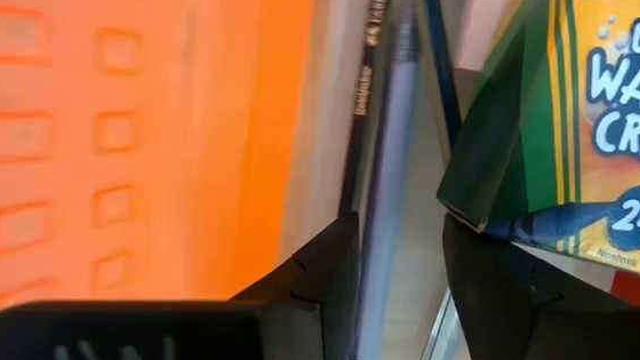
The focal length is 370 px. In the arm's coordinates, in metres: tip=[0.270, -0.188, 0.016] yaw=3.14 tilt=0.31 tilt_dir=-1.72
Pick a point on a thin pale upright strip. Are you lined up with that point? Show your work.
Thin pale upright strip: pixel (391, 190)
Spot straight below the gripper: (395, 225)
Gap right in the image ~ -0.001 m
Gap up in the image ~ 0.012 m
Image right, in the arm's axes = (cos(yaw), sin(yaw)) = (cos(3.14), sin(3.14)) = (-1.000, 0.002)
Image up, in the arm's axes = (-sin(yaw), cos(yaw)) = (-0.002, -1.000)
Move = gap right * image right + gap up * image up = -0.001 * (-1.000, 0.002) + 0.012 * (-0.002, -1.000) = (0.001, -0.012) m
New position = tip + move = (0.270, -0.188) + (0.001, -0.012) = (0.271, -0.200) m
Distance to move = sqrt(0.001**2 + (-0.012)**2) = 0.012 m
Lined up (within 0.02 m)? 0.012 < 0.02, so yes
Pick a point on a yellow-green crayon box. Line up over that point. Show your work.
Yellow-green crayon box: pixel (602, 110)
Spot straight below the gripper: (395, 225)
Gap right in the image ~ 0.038 m
Gap up in the image ~ 0.033 m
Image right, in the arm's axes = (cos(yaw), sin(yaw)) = (cos(3.14), sin(3.14)) = (-1.000, 0.002)
Image up, in the arm's axes = (-sin(yaw), cos(yaw)) = (-0.002, -1.000)
Move = gap right * image right + gap up * image up = 0.038 * (-1.000, 0.002) + 0.033 * (-0.002, -1.000) = (-0.038, -0.033) m
New position = tip + move = (0.270, -0.188) + (-0.038, -0.033) = (0.232, -0.221) m
Distance to move = sqrt((-0.038)**2 + (-0.033)**2) = 0.050 m
Lined up to begin with (within 0.02 m)? 0.050 >= 0.02, so no
